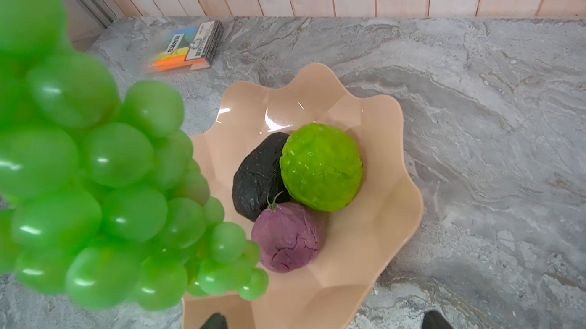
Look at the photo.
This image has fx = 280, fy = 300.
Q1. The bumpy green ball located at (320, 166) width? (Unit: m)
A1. 0.074

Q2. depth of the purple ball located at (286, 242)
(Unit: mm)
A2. 228

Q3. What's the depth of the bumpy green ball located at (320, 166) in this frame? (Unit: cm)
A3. 23.3

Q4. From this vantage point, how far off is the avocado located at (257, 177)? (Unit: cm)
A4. 26.9

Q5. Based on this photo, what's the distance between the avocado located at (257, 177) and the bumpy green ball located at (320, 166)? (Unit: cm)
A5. 7.1

